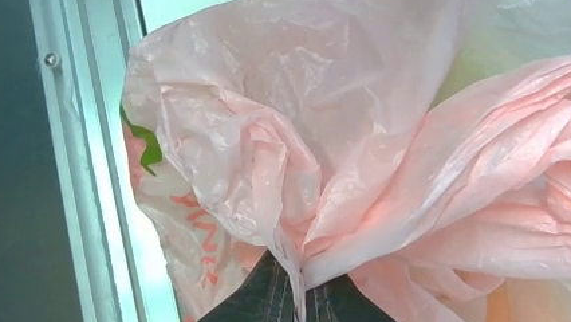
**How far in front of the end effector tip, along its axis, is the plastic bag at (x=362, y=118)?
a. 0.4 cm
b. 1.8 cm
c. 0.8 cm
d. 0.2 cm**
b

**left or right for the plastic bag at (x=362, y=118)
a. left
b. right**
b

